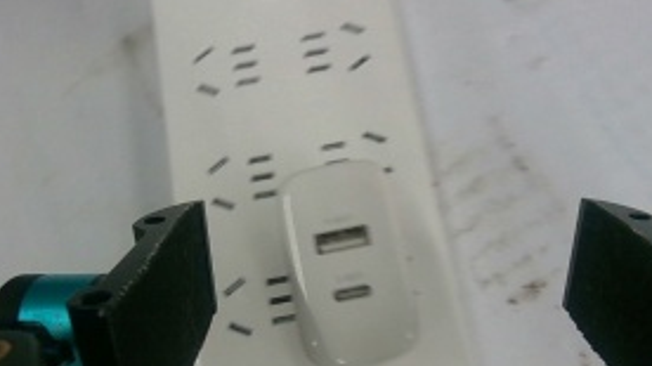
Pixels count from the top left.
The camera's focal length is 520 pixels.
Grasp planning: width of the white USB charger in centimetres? Approx. 3.4 cm
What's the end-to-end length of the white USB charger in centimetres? Approx. 6.7 cm
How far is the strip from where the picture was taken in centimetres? Approx. 17.6 cm
